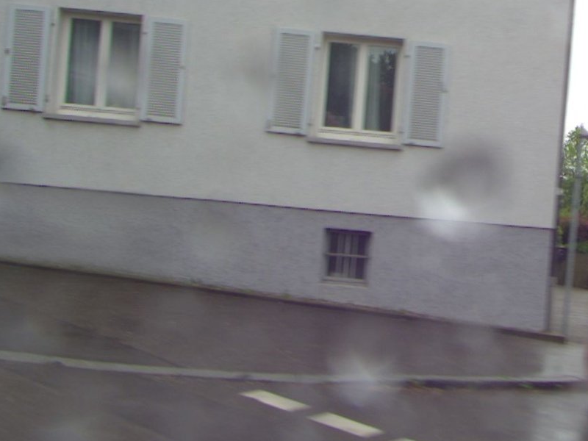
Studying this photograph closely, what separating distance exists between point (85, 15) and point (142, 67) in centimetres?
120

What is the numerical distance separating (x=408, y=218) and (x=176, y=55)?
3.92 metres

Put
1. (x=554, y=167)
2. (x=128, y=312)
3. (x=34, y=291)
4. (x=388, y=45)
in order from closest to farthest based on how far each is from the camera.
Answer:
(x=128, y=312)
(x=34, y=291)
(x=554, y=167)
(x=388, y=45)

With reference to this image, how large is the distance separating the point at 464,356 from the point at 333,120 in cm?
378

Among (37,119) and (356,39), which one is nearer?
(356,39)

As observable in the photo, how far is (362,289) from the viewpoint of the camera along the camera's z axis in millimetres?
10366

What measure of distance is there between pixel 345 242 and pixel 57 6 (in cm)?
511

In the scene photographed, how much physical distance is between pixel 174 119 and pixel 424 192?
12.0ft

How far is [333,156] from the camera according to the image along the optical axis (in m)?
10.4

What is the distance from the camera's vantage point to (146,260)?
11093 millimetres

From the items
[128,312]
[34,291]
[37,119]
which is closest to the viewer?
[128,312]

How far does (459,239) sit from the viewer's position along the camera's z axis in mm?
10111

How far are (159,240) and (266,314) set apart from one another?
2453 millimetres

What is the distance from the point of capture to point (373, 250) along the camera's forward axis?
10.4 m

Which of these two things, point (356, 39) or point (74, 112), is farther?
point (74, 112)

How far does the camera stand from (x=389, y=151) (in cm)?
1029

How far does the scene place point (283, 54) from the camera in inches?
415

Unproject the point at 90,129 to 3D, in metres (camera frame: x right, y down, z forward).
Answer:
(-2.75, -1.22, 11.08)

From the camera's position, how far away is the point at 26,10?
36.7 feet

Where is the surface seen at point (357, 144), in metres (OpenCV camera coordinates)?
(0.91, -1.03, 10.33)

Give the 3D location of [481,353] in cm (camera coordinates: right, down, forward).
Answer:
(263, 183, 998)

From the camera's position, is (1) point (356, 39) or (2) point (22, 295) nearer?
(2) point (22, 295)

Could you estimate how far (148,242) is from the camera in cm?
1099
